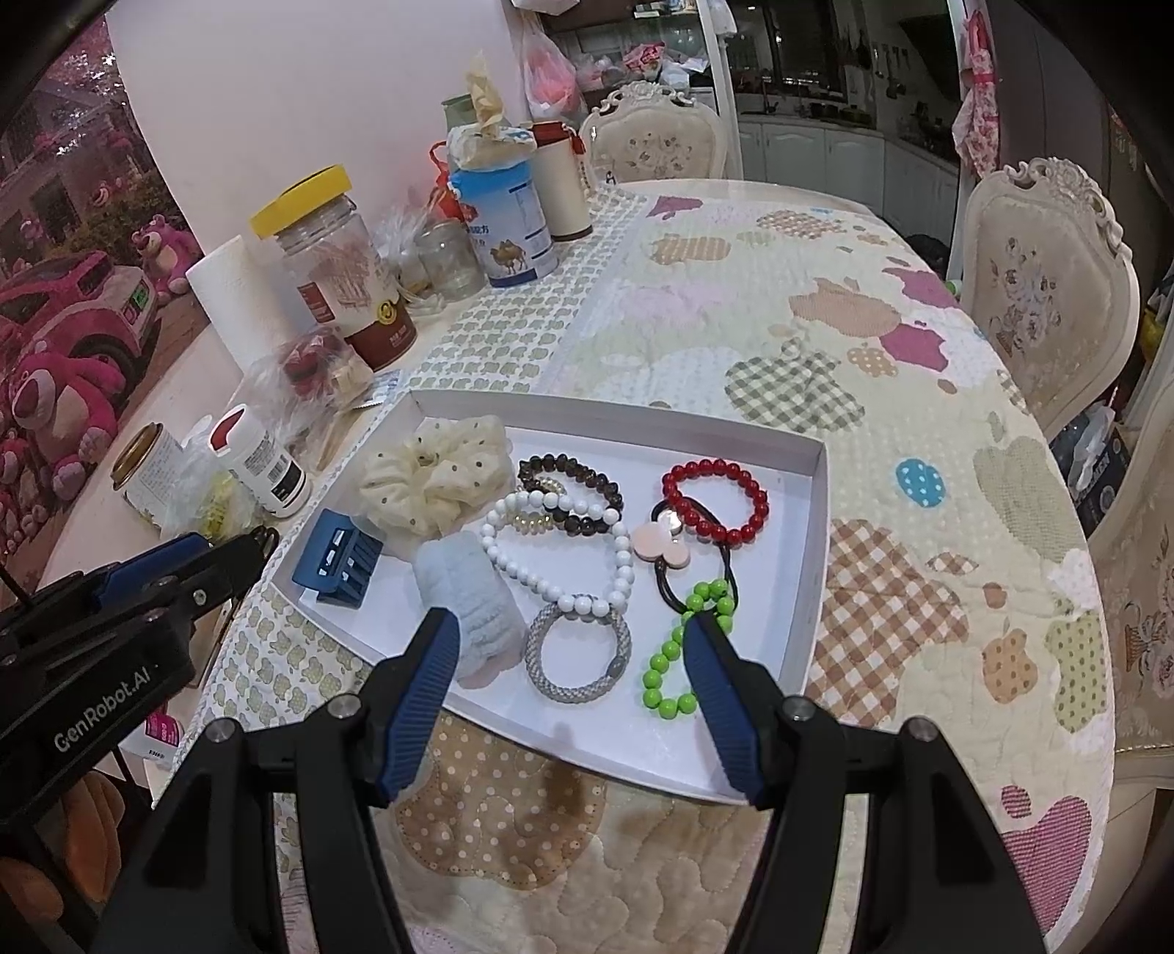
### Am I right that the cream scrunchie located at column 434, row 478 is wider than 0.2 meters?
no

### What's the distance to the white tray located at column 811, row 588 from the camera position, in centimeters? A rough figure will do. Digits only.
20

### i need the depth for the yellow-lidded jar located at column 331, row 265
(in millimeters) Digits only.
390

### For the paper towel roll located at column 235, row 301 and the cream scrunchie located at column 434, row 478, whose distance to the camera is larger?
paper towel roll

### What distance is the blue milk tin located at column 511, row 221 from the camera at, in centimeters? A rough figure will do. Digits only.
47

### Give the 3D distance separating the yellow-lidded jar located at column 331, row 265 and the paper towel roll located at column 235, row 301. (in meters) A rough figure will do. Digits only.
0.12

